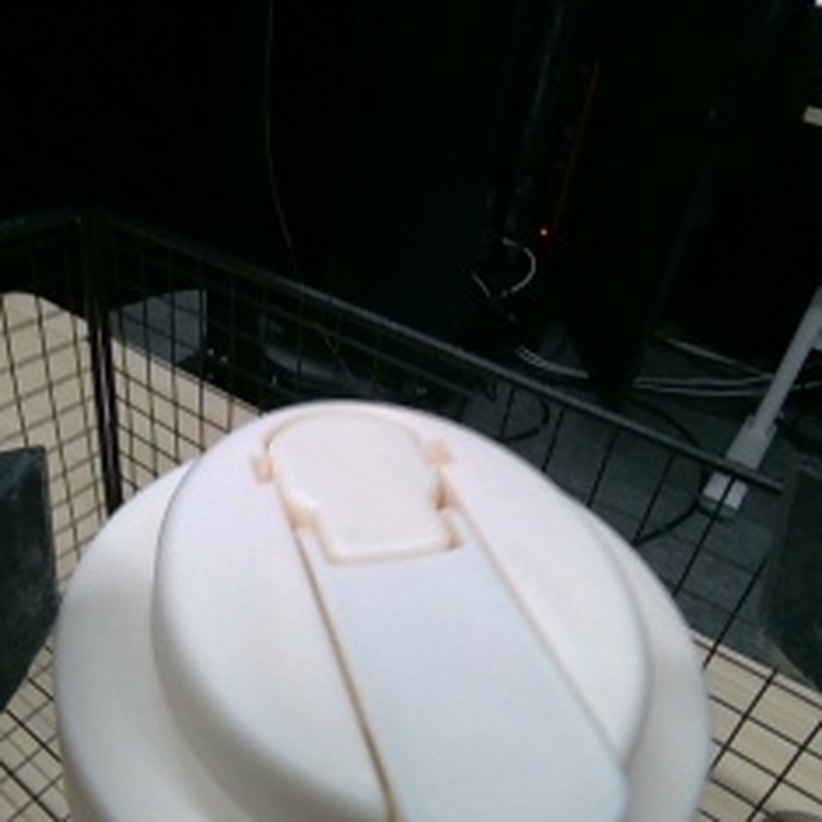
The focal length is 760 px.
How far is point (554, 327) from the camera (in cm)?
203.0
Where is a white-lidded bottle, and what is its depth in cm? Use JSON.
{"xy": [386, 638], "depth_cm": 8.6}
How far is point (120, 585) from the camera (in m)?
0.094
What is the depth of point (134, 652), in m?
0.090
